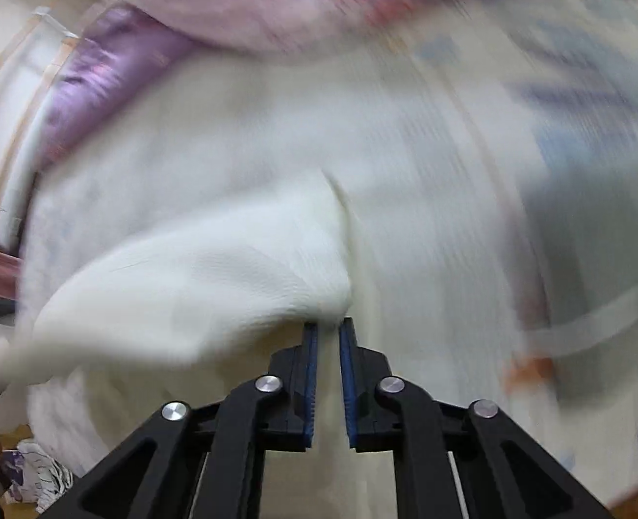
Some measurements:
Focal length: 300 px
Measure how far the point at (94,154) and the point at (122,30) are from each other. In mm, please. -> 507 millimetres
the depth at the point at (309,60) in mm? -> I'd estimate 450 millimetres.
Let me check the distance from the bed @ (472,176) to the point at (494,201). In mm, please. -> That's roughly 43 millimetres.
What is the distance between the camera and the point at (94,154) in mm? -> Approximately 639 millimetres.
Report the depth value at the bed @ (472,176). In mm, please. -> Depth: 332 millimetres.
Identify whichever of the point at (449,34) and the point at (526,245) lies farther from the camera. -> Looks like the point at (449,34).
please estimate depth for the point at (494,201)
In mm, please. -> Somewhere near 317 millimetres.
